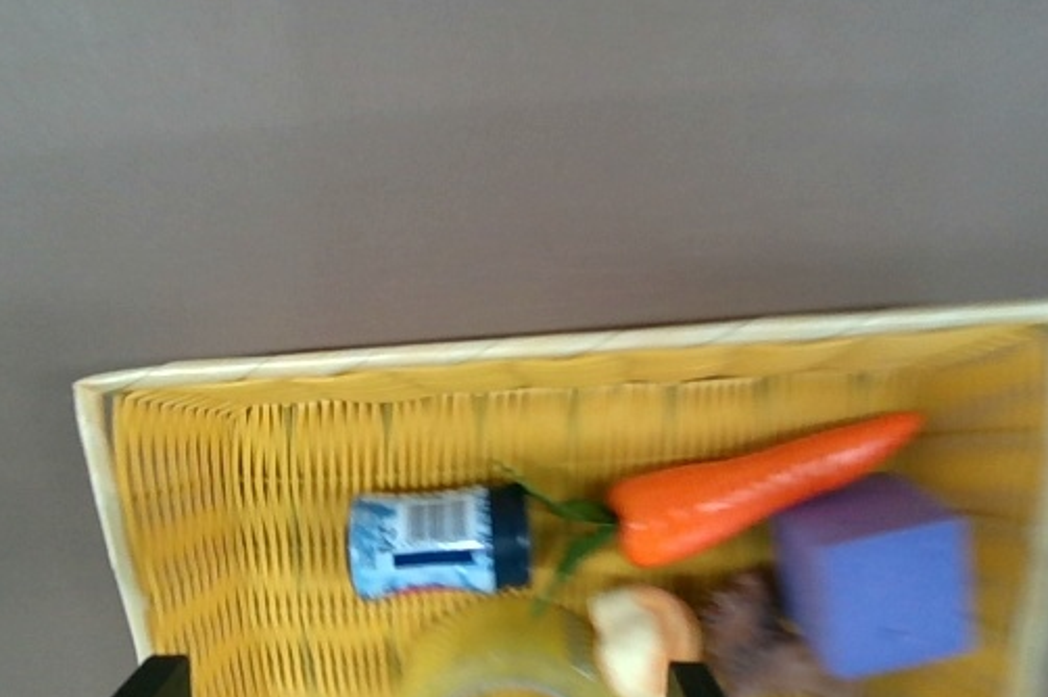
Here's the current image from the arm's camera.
- the cube at (871, 554) width across: 79 mm.
- sensor-to-cube at (871, 554) distance: 325 mm.
